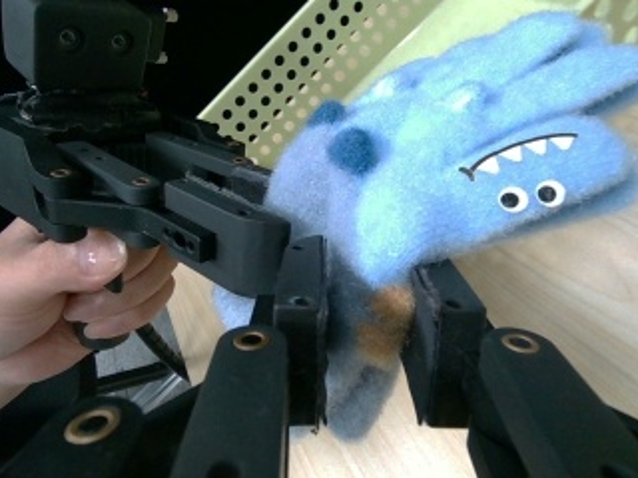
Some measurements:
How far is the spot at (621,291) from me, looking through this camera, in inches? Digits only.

7.8

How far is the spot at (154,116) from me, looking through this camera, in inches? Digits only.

7.2

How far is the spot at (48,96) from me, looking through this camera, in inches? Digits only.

6.3

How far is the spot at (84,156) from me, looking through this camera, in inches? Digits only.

5.5

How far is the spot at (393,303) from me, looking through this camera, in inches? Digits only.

3.5

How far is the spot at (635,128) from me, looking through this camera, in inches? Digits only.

9.0

